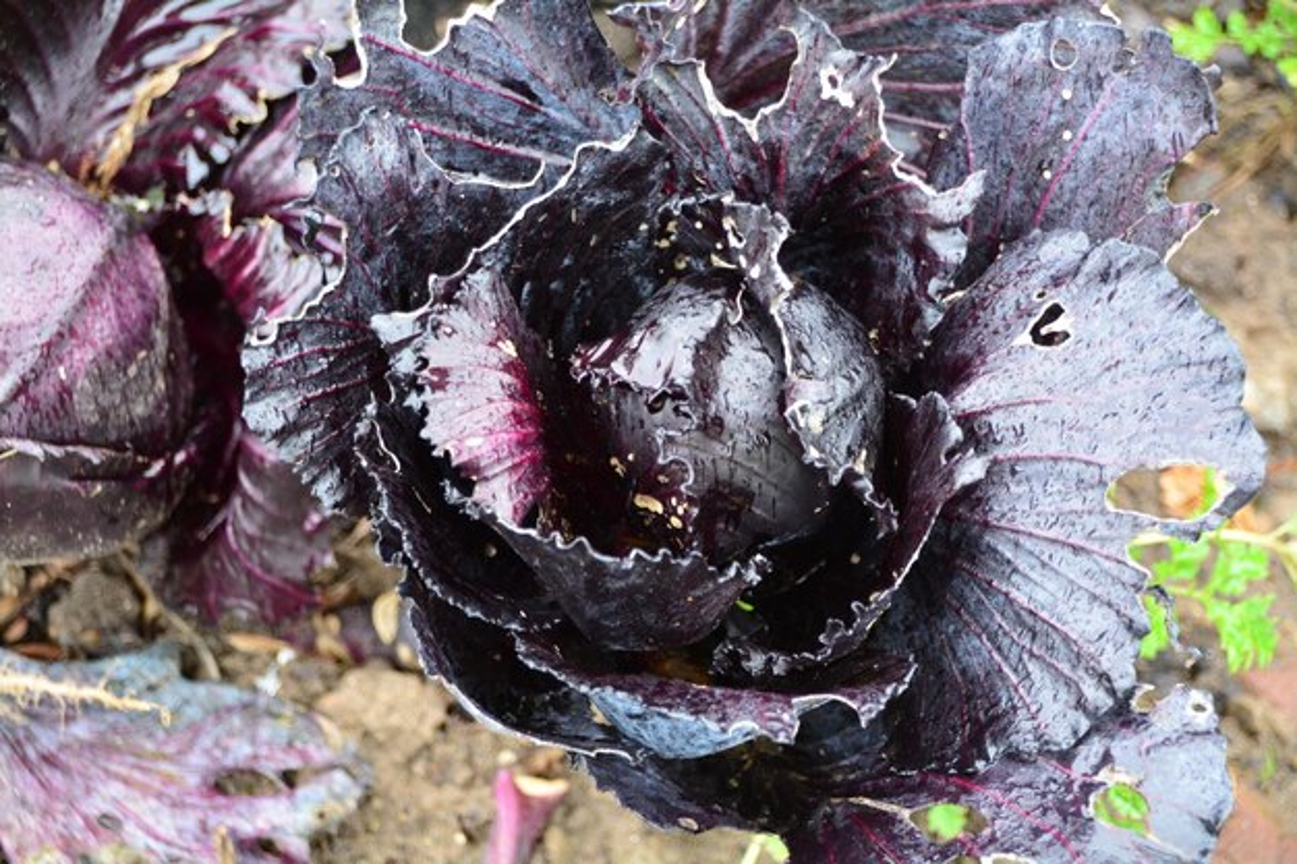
The extra depth of the green leafy sprout near x=1219, y=585 over point x=599, y=204 is 17 cm.
Relative to the camera, the outer cabbage leaf near x=1043, y=494 sits at a depth of 68 cm.
Point x=490, y=432 is at a depth of 66 cm.
Seen from the camera, point x=344, y=181 lies at a depth of 68 cm.
